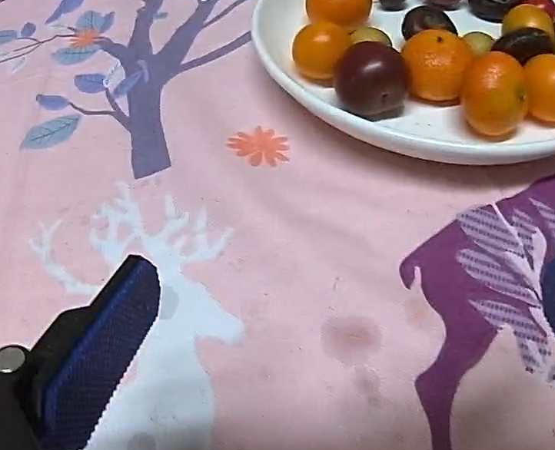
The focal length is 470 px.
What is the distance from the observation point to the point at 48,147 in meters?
0.269

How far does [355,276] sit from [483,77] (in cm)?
11.6

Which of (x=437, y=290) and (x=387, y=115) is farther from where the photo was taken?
(x=387, y=115)

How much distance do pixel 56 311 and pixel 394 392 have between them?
15.1cm

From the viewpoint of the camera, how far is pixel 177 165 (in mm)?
249

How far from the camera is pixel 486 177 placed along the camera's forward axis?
0.222 metres

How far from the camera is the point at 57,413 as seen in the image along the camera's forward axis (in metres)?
0.072

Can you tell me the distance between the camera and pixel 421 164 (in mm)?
232

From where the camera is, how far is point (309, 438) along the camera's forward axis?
0.164 meters

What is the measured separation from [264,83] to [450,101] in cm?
11.6

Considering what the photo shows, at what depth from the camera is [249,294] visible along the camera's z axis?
203 mm

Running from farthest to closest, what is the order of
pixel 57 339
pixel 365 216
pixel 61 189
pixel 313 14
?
pixel 313 14
pixel 61 189
pixel 365 216
pixel 57 339

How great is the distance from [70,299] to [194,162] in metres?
0.098

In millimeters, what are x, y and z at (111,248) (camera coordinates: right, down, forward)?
(-81, 14, 223)

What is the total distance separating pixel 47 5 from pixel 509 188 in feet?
1.398

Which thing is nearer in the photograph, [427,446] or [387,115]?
[427,446]

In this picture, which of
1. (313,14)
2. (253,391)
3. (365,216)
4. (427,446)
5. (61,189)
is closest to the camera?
(427,446)

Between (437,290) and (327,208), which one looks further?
(327,208)

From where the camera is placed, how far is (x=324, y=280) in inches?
7.94

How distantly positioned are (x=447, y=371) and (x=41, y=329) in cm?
17.6

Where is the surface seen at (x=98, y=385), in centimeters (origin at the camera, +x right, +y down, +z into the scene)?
(-3.7, 3.4, 8.8)

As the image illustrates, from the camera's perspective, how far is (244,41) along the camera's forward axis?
1.056ft

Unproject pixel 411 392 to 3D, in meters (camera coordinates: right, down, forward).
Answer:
(0.049, 0.066, 0.170)
